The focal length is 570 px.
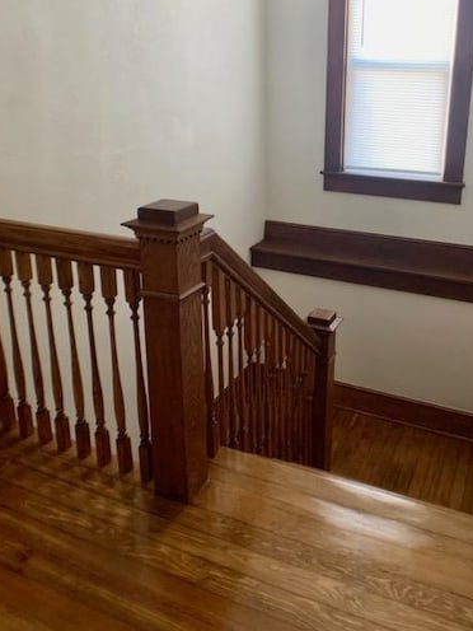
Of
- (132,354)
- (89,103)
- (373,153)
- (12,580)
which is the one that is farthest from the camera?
(373,153)

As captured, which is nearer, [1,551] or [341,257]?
[1,551]

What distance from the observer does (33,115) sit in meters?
2.12

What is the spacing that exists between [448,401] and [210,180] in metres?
2.09

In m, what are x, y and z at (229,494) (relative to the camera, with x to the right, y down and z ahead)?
(-0.01, 0.55, 1.89)

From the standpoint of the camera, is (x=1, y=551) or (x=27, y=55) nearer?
(x=1, y=551)

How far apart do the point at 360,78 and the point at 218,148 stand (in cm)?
106

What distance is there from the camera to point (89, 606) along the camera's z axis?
1.57 metres

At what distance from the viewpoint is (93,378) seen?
5.98ft

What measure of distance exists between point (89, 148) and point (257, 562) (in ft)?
5.59

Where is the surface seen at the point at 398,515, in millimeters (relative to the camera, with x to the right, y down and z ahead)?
(500, 601, 1816)

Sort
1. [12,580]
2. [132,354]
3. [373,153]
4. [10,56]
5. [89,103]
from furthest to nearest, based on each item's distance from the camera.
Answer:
[373,153]
[132,354]
[89,103]
[10,56]
[12,580]

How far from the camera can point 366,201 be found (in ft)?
12.3

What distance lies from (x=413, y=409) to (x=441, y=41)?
2.36m

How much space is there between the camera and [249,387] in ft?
7.57

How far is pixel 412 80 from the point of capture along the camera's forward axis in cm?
335

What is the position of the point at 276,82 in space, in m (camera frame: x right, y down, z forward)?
(0.27, -1.60, 3.74)

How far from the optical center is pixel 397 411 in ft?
12.9

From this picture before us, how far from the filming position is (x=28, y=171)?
7.11ft

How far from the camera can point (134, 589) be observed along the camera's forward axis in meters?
1.61

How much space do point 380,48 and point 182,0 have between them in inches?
52.3

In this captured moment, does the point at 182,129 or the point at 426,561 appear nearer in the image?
the point at 426,561

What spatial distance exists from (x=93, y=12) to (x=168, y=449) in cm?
175
